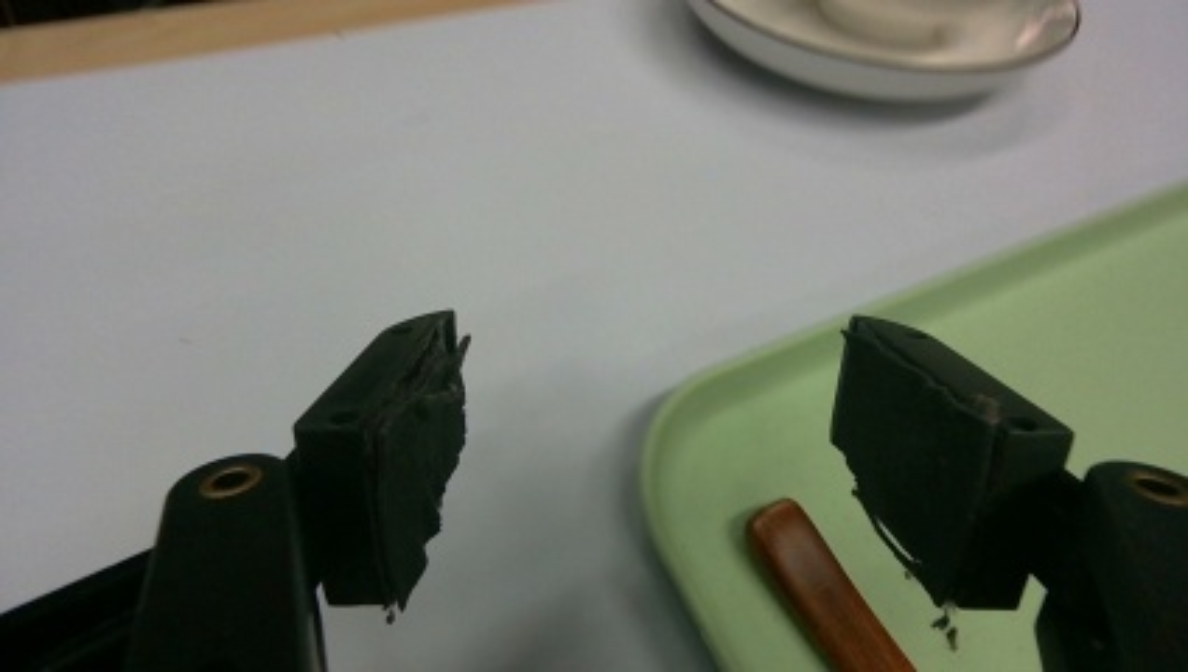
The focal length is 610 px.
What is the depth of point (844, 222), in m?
0.217
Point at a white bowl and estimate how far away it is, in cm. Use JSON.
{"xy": [909, 68], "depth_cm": 22.6}
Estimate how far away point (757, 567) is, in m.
0.136
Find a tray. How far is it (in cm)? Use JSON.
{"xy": [1066, 315], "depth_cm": 19.1}
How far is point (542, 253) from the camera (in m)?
0.200
